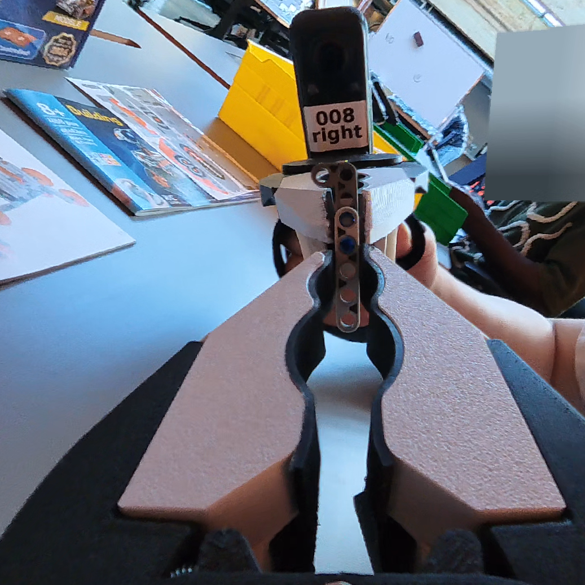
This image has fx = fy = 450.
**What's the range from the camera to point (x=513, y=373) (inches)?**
approximately 3.2 in

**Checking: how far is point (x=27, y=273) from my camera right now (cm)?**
approximately 23.0 cm

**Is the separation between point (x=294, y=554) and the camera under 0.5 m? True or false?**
true

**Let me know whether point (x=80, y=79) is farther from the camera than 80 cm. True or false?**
false

